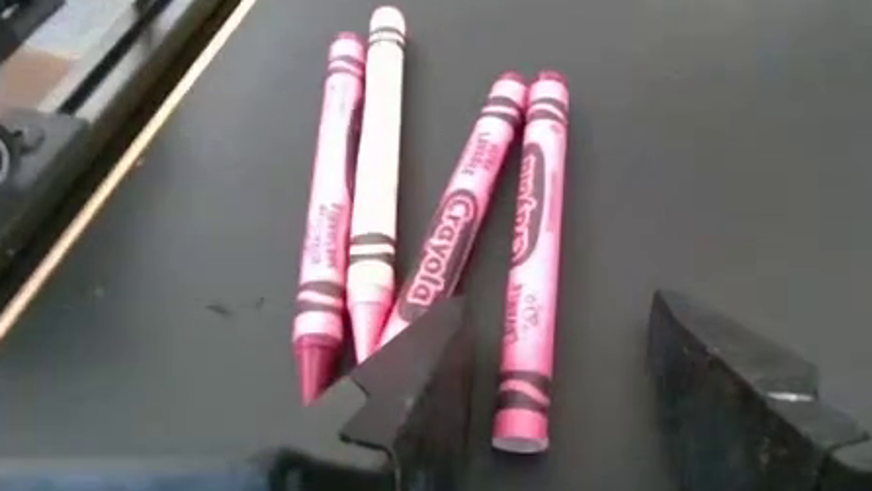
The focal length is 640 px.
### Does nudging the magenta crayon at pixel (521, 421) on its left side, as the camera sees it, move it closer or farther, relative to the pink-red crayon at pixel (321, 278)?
farther

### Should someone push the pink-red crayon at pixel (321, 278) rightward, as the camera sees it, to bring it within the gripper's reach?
yes

